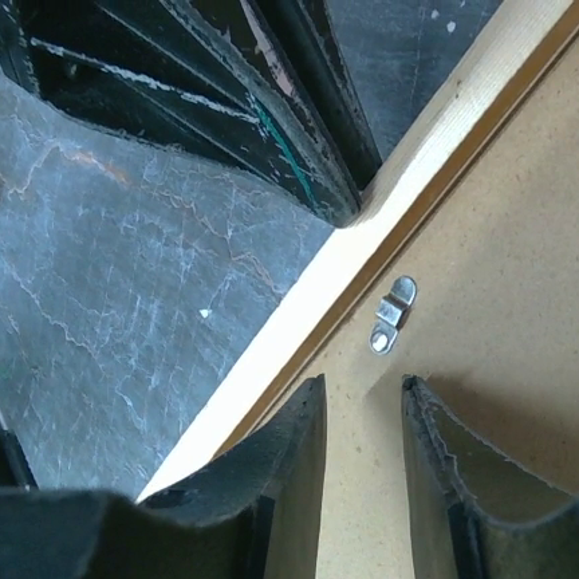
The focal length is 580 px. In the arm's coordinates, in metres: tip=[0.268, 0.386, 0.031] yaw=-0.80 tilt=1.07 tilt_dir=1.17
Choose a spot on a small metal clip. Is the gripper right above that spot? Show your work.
Small metal clip: pixel (398, 302)
Where the gripper would land: (388, 386)
Error right in the picture ≈ 0.005 m
Error up in the picture ≈ 0.023 m
Picture right, in the arm's axes = (cos(yaw), sin(yaw)) = (cos(-0.80), sin(-0.80)) = (0.697, -0.717)
Picture up, in the arm's axes = (-sin(yaw), cos(yaw)) = (0.717, 0.697)
Move = error right × picture right + error up × picture up = 0.005 × (0.697, -0.717) + 0.023 × (0.717, 0.697) = (0.020, 0.012) m
Target = tip + move = (0.268, 0.386) + (0.020, 0.012) = (0.288, 0.398) m
Distance to move = √(0.020² + 0.012²) = 0.023 m
Lined up (within 0.02 m)? 0.023 ≥ 0.02, so no
